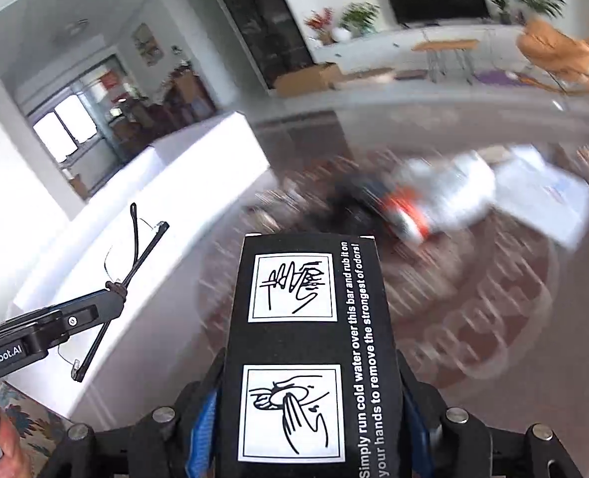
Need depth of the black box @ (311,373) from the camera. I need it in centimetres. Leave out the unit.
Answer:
8.7
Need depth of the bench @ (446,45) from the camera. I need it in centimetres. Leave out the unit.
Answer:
167.7
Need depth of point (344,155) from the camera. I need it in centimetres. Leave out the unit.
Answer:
38.3
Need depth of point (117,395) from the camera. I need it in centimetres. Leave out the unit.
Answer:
23.3
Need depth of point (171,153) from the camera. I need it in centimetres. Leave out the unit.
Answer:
54.0
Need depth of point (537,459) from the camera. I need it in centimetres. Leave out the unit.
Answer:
4.1
